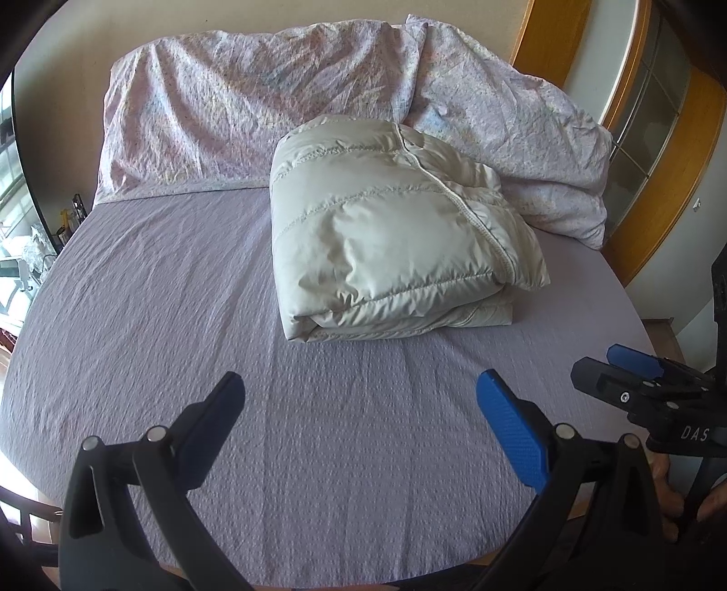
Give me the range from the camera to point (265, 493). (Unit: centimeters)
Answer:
The depth is 15.0 centimeters.
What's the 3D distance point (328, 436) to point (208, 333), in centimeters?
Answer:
My estimate is 13.9 centimeters.
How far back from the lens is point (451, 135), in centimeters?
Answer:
About 40.0 centimeters from the camera.
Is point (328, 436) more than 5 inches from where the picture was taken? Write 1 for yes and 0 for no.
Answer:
1
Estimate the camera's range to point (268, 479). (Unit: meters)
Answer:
0.157 meters or so.
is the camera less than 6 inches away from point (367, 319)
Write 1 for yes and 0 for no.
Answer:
0
